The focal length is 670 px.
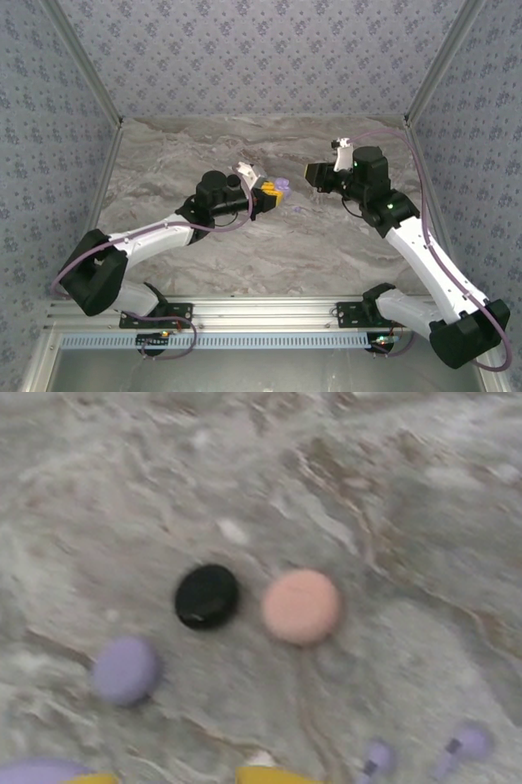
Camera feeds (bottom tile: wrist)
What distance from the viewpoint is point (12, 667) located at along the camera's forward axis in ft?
1.74

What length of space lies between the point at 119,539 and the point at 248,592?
0.14m

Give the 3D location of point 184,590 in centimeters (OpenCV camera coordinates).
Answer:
(-5.4, 0.2, 47.0)

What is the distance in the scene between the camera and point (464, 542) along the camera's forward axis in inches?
16.59

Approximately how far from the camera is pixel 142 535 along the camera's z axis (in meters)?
0.54

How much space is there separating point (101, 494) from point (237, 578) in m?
0.18

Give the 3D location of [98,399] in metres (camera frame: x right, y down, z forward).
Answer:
(-0.167, -0.194, 0.667)

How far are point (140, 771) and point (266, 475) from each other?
0.23 metres

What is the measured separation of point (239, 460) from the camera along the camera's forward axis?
21.12 inches

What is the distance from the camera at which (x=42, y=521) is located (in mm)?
610

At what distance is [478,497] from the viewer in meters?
0.43

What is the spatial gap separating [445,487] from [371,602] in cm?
9.1

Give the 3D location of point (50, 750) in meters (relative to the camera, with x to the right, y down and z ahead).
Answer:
(-0.152, 0.117, 0.476)

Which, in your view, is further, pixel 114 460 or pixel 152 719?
pixel 114 460

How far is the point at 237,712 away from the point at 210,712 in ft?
0.06

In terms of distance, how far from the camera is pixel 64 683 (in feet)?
1.64

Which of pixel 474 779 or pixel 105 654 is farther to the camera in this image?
pixel 105 654

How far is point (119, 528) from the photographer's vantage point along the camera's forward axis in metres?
0.56

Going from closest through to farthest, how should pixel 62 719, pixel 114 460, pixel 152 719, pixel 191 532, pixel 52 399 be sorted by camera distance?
pixel 152 719, pixel 62 719, pixel 191 532, pixel 114 460, pixel 52 399

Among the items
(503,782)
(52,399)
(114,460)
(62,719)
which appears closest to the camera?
(503,782)

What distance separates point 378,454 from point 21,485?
367mm

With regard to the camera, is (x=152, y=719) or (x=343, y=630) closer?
(x=343, y=630)

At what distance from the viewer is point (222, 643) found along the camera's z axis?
1.507ft
